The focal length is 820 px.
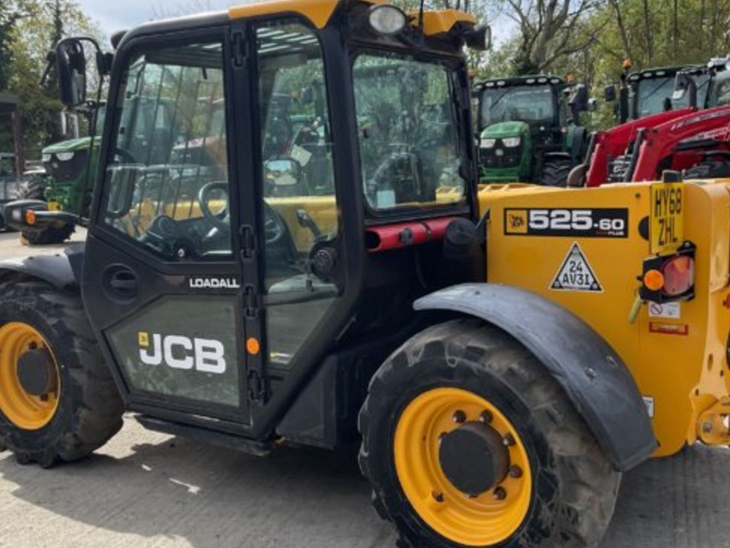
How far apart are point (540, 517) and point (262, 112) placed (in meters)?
1.91

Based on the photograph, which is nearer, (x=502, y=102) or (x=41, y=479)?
(x=41, y=479)

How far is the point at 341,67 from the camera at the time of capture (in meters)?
3.14

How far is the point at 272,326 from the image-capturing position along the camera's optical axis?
3.46 m

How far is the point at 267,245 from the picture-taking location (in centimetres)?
343

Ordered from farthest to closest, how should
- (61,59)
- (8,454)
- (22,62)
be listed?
(22,62) → (8,454) → (61,59)

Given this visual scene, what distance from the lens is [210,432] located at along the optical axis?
3.71 m

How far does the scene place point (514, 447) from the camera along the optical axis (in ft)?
9.50

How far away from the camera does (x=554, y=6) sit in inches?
1063

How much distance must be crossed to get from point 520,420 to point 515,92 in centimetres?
1367

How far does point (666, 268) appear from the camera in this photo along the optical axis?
9.54 ft

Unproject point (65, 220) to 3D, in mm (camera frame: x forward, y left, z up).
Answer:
(4105, 1494, 267)

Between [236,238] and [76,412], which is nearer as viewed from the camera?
[236,238]

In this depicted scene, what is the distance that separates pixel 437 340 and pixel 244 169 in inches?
43.3

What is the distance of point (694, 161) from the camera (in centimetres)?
1060

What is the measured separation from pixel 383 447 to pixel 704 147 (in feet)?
30.0

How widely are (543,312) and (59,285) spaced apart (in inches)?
100

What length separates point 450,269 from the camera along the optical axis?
3606mm

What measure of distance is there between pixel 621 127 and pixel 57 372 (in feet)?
30.8

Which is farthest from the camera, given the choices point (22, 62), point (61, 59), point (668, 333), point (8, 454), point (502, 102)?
point (22, 62)

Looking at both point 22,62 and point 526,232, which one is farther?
point 22,62

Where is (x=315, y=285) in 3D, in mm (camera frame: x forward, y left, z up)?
(3339, 200, -47)

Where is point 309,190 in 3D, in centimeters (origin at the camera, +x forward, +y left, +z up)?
(331, 22, 34)
